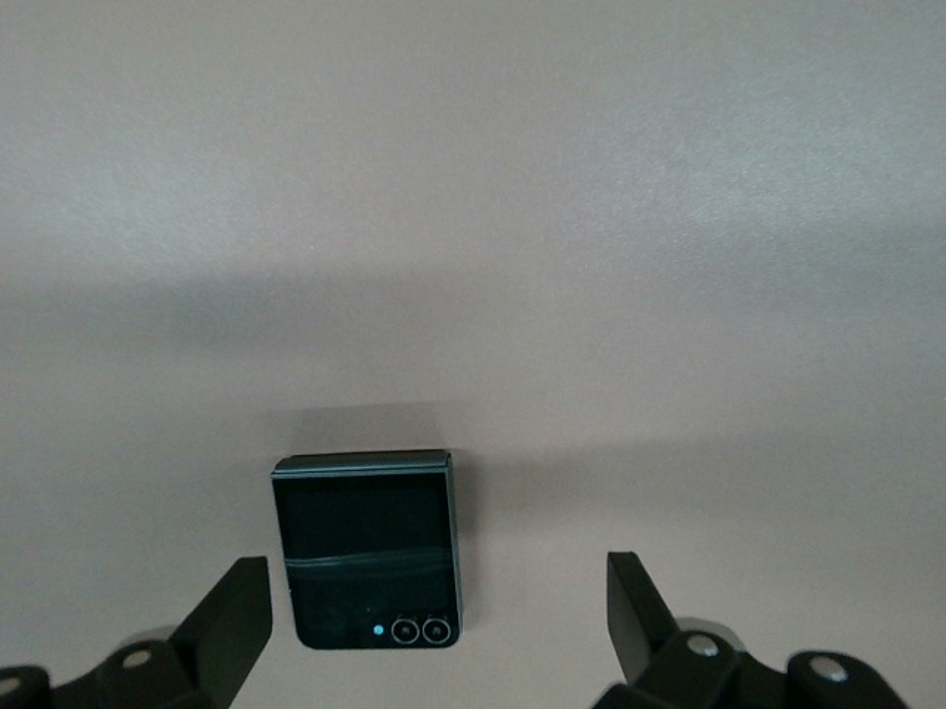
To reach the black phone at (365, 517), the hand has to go left.
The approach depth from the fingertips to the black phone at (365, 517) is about 6.2 cm.
